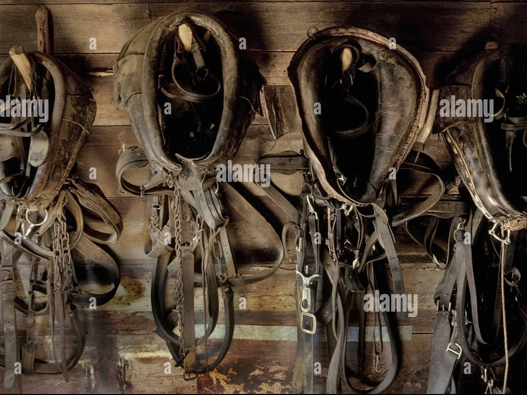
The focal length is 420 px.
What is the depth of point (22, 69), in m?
1.550
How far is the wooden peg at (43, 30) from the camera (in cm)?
172.3
